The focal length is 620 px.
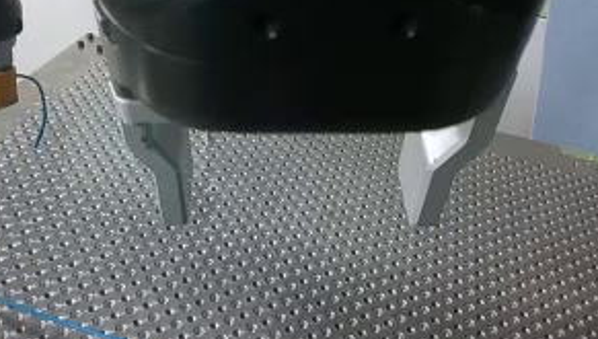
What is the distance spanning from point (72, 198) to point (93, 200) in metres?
0.02

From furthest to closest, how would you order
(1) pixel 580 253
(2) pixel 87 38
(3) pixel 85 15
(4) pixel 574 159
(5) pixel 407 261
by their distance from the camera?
(3) pixel 85 15 → (2) pixel 87 38 → (4) pixel 574 159 → (1) pixel 580 253 → (5) pixel 407 261

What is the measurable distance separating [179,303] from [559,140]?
81.3 cm

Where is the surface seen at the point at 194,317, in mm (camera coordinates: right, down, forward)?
(-88, 125, 520)

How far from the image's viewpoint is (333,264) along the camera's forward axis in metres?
0.60

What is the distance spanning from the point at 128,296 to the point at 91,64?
1.442 feet

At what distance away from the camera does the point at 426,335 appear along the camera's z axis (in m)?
0.55

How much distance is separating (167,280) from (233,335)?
0.271ft

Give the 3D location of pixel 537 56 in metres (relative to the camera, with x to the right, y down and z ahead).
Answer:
(0.430, -0.205, 1.176)

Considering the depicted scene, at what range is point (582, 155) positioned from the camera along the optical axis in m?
0.86

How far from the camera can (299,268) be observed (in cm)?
59.3

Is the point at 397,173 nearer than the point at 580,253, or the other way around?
the point at 580,253

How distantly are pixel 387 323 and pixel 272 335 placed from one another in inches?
4.15

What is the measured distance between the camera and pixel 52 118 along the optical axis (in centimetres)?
72.9

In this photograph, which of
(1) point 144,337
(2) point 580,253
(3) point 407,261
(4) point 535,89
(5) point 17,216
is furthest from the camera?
(4) point 535,89

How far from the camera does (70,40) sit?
1.46 m

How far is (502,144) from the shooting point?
85.3cm

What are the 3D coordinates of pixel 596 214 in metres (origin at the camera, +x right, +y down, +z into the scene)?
(0.343, 0.052, 0.753)

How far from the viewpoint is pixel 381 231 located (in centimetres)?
65.8

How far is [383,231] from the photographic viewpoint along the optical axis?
2.162 ft

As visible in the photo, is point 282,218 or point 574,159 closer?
point 282,218

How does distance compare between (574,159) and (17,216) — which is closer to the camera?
(17,216)

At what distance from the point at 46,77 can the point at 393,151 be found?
0.46 meters
